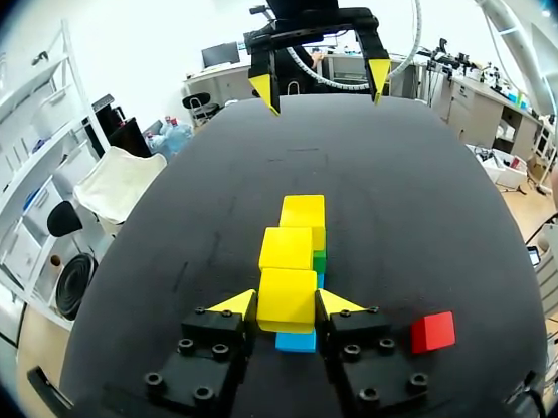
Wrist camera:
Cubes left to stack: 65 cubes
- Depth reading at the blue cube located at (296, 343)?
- 0.137 m
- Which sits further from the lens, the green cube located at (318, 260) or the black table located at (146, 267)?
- the black table
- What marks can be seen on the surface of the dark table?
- The dark tabletop has a few faint, darker streaks or scuffs on it.
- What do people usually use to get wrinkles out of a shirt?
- A clothes iron
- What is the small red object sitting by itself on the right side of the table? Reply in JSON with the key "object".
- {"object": "cube"}
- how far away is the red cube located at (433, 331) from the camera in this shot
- 0.115 m
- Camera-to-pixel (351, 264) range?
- 0.208 m
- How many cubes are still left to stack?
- There are 65 cubes left to stack.
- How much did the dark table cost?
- Can't tell from the photo.
